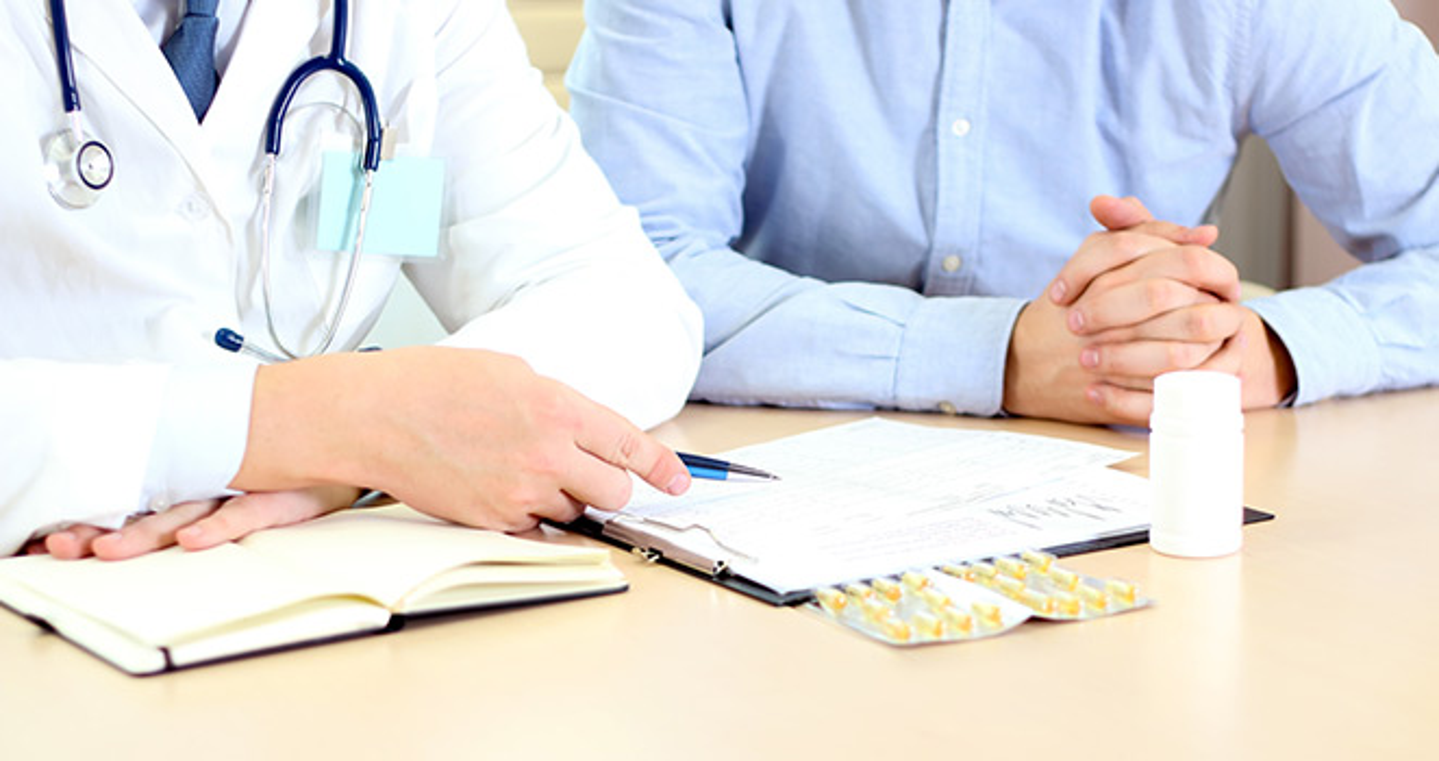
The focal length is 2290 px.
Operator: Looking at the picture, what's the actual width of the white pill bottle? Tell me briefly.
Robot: It measures about 4.2 cm.
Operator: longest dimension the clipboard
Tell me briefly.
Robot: Estimated 32.8 cm.
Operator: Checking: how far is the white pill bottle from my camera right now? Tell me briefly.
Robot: The white pill bottle sits about 104.0 cm away.
